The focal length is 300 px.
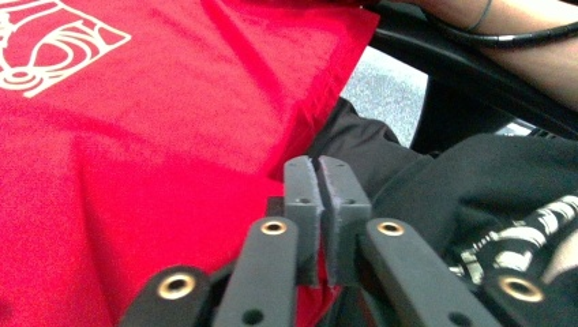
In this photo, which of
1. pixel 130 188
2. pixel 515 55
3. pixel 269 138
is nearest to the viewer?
pixel 130 188

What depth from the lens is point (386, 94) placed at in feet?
3.381

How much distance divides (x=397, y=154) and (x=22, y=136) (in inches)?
9.87

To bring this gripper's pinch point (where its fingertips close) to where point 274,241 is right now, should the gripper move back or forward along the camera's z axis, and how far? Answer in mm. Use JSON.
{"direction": "back", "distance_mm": 46}

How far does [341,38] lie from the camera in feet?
0.868

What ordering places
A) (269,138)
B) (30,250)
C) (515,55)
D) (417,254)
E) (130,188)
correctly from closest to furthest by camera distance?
(417,254)
(30,250)
(130,188)
(269,138)
(515,55)

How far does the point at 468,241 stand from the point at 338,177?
0.129 meters

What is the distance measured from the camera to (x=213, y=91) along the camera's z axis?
0.200m

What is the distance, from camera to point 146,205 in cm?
14.6

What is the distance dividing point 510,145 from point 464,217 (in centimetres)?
7.4

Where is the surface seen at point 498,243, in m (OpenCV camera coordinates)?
(0.117, 0.044, 0.164)

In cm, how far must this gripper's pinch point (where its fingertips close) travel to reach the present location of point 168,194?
8.1

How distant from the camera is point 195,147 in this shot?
171 mm

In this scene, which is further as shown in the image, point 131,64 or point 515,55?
point 515,55

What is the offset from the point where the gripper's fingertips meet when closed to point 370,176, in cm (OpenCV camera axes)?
(5.5, 0.3, 12.3)

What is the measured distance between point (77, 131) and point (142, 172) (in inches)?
1.81

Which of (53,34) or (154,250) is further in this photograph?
(53,34)

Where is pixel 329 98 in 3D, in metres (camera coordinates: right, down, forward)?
(0.032, -0.052, 0.237)

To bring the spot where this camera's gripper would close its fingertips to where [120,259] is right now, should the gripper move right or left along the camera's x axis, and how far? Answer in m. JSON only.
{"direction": "left", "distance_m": 0.085}

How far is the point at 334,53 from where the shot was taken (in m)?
0.251

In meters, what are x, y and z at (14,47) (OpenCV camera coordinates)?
(-0.178, -0.076, 0.191)

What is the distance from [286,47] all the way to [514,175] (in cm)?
18.8

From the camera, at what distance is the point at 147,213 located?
14.4 centimetres

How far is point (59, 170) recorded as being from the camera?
0.146 meters

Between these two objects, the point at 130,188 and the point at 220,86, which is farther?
the point at 220,86

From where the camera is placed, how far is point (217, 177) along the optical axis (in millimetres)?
162
